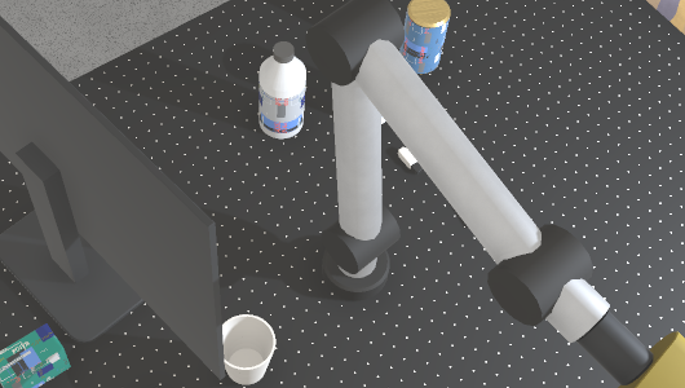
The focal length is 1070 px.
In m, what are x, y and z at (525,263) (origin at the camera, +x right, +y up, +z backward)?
(0.181, -0.069, -1.068)

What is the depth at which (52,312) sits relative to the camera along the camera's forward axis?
1454 millimetres

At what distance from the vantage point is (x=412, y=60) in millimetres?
1697

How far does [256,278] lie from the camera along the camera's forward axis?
151.5 cm

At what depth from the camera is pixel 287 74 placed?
1529 mm

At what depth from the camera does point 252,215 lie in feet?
5.145

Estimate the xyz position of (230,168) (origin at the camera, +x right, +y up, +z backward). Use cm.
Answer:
(-16.9, 3.8, -160.8)

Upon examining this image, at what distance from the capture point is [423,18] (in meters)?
1.627

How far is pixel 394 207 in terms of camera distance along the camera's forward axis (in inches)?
62.69

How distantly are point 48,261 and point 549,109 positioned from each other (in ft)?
2.650

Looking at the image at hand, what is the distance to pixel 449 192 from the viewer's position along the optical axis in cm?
110.5

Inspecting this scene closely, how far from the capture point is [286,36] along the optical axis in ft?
5.735

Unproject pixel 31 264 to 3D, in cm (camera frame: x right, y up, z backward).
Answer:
(-43.9, -10.0, -149.0)
